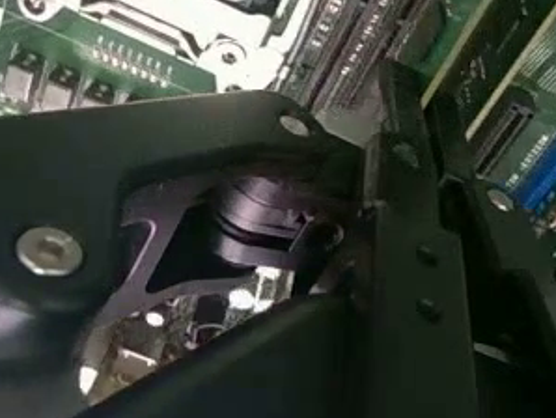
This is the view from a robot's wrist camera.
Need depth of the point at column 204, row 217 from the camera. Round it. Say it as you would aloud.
Eleven centimetres.
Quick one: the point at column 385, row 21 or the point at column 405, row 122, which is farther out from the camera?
The point at column 385, row 21.
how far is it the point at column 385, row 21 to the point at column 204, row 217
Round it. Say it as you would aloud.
Nine centimetres.
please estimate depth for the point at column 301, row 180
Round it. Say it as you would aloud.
Twelve centimetres.
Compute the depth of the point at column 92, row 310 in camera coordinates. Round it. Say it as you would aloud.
Eight centimetres.
